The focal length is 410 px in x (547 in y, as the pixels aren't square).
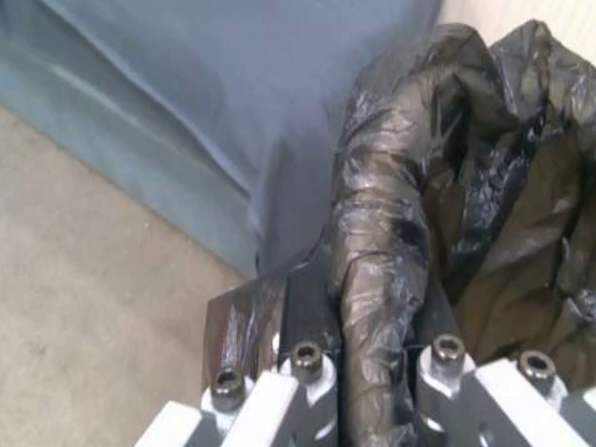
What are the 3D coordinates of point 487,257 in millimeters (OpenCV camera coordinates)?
(90, 12, 189)

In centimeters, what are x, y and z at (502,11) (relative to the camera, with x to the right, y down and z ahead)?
(52.8, -41.0, 103.7)

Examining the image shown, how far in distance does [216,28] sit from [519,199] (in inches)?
17.98

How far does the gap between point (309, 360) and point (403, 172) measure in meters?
0.062

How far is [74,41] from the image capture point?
57.2cm

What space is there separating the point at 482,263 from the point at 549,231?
0.032m

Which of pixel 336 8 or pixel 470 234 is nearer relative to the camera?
pixel 470 234

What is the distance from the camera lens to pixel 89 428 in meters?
0.554

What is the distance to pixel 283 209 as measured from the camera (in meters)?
0.505

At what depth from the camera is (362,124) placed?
14.6 centimetres

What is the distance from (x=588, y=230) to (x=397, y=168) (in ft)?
0.368

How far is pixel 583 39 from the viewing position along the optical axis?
972mm

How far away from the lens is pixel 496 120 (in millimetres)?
165

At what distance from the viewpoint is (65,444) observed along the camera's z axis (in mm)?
537

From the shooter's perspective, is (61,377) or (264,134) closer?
(264,134)

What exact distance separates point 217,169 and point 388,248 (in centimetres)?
42.1

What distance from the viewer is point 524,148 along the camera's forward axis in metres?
0.172

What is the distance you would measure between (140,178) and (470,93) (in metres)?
0.670

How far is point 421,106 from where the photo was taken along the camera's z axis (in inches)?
5.73

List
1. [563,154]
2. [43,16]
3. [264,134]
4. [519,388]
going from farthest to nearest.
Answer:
1. [43,16]
2. [264,134]
3. [563,154]
4. [519,388]

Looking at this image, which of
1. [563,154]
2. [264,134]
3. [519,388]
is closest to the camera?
[519,388]

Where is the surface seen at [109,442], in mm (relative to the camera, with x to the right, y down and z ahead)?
(-251, 220, 547)

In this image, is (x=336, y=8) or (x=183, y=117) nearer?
(x=183, y=117)
